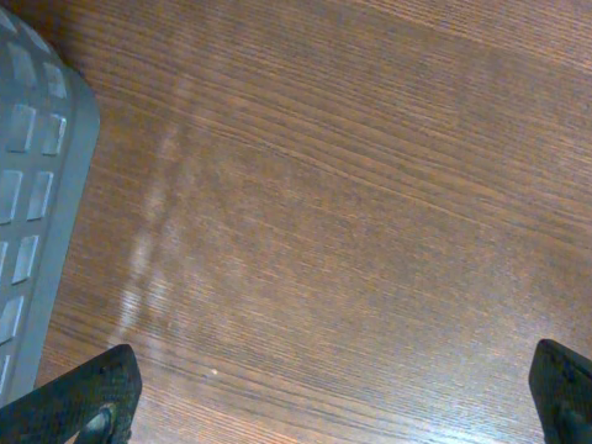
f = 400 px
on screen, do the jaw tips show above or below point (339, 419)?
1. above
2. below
1.
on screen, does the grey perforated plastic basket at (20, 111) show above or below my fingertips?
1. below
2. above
2.
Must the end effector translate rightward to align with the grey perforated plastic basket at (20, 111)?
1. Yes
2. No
2.
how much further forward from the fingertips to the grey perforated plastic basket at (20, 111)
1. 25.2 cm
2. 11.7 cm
2.
